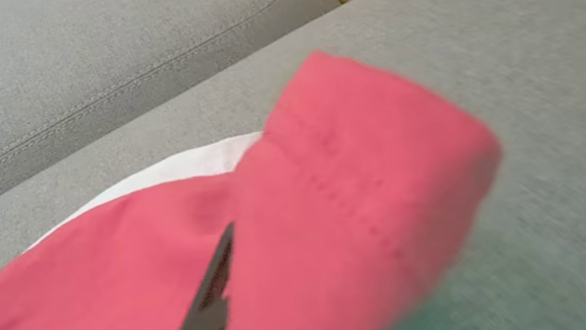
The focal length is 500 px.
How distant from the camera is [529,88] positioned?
0.20 metres

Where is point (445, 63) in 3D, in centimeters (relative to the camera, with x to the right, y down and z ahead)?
(6.7, -4.5, 22.9)

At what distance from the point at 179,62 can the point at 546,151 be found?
325 millimetres

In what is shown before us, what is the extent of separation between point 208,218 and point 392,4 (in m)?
0.21

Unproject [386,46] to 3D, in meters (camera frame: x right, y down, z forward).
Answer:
(0.046, -0.059, 0.259)

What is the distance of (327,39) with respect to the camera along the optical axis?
0.29 m

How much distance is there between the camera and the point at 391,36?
0.27 metres

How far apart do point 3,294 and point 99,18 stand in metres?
0.38

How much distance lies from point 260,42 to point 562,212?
0.34 m

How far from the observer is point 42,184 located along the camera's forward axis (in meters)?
0.27

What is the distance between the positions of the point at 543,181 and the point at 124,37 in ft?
1.24

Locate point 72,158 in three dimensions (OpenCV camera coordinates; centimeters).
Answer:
(-12.8, -0.4, 28.3)

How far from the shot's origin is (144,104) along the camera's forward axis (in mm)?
423

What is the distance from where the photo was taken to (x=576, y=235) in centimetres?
14.6

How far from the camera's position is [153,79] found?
42.4 cm

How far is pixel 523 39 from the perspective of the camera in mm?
227

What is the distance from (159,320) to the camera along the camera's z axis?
0.379 ft

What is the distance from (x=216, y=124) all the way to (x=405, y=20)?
0.380 feet
